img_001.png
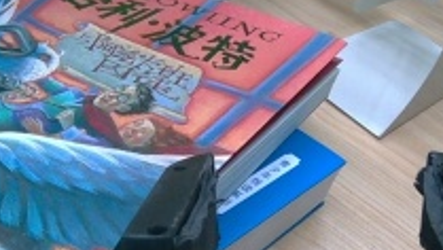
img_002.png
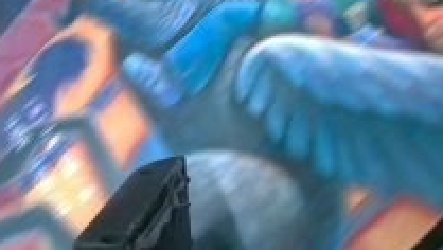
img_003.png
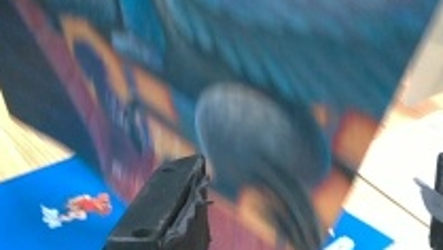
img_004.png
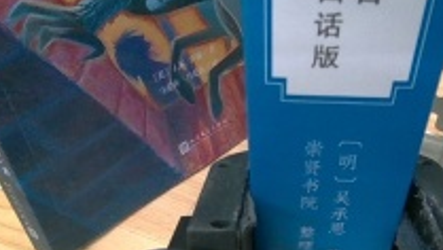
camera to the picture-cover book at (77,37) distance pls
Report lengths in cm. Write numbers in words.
Seventeen centimetres.
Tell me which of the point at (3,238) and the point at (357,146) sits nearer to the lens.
The point at (357,146).
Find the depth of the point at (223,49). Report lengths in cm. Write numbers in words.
Twenty-two centimetres.
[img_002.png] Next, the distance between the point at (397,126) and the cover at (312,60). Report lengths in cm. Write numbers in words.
Three centimetres.
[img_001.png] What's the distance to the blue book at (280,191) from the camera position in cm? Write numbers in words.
Eighteen centimetres.
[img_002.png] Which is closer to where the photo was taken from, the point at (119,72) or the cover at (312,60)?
The cover at (312,60).
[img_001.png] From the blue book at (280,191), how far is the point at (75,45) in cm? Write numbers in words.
Eleven centimetres.
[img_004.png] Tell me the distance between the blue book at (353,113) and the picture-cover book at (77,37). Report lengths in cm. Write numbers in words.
Thirteen centimetres.
